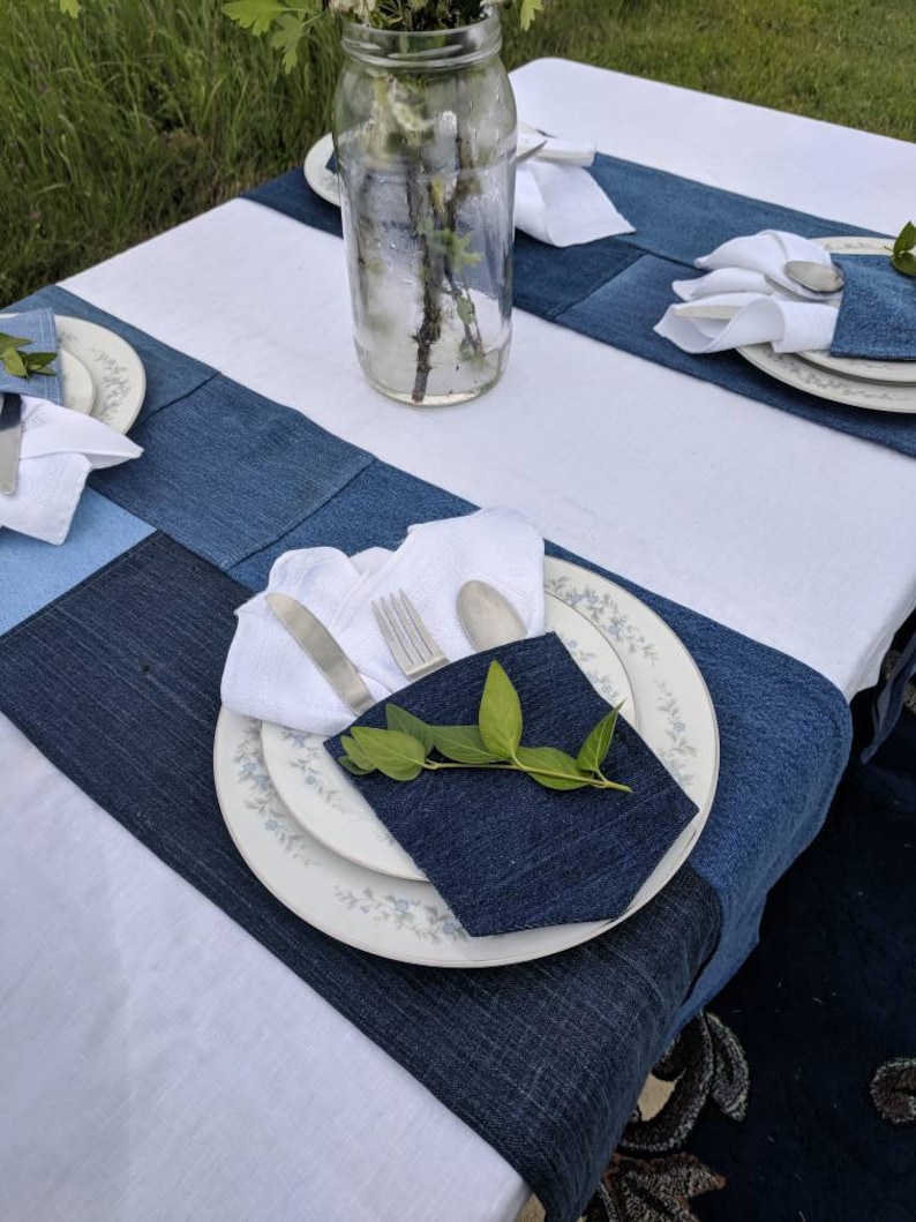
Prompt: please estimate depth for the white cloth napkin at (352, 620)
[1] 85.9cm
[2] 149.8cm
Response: 1

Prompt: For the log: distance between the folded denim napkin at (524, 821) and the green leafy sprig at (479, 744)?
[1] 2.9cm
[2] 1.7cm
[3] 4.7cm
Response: 3

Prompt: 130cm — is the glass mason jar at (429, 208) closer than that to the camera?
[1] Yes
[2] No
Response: 1

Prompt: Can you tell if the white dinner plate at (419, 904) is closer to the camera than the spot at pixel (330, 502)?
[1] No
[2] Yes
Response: 2

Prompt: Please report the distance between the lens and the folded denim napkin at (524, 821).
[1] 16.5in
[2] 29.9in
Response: 2

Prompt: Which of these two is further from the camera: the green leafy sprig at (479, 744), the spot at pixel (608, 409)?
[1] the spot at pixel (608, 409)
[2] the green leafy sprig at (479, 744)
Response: 1

